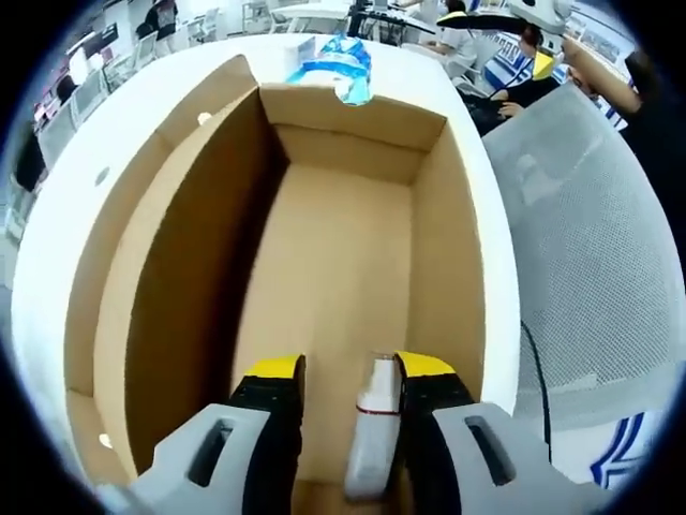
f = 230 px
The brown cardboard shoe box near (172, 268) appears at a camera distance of 8.9 cm.
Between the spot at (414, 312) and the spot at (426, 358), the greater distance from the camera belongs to the spot at (414, 312).
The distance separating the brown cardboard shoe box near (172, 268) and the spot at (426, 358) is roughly 13.5 cm.
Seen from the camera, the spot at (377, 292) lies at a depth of 17.3 cm.
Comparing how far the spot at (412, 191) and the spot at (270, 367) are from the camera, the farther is the spot at (412, 191).
